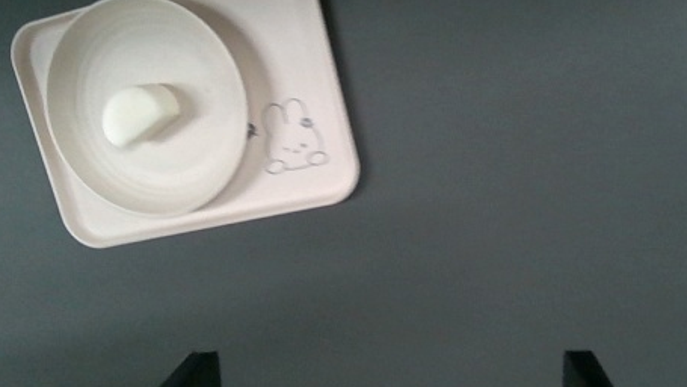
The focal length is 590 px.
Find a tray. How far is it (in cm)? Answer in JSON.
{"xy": [302, 44], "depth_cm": 50.2}
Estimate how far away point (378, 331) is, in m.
0.548
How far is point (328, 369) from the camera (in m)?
0.562
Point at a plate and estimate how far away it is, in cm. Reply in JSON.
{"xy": [197, 171], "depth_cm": 53.9}
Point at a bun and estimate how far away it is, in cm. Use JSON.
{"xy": [141, 117], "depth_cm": 49.2}
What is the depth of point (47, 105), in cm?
52.5
